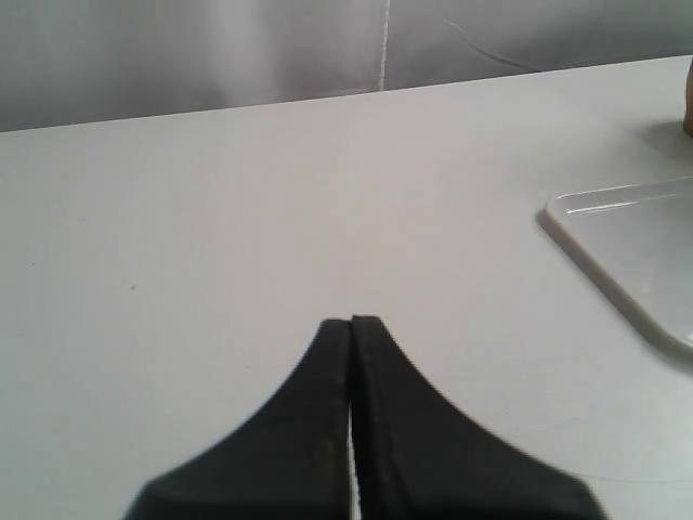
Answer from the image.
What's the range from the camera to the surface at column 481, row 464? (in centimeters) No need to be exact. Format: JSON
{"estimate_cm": 6}

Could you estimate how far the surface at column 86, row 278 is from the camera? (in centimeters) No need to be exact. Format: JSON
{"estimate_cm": 45}

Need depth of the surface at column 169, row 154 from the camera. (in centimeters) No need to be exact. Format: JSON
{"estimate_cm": 57}

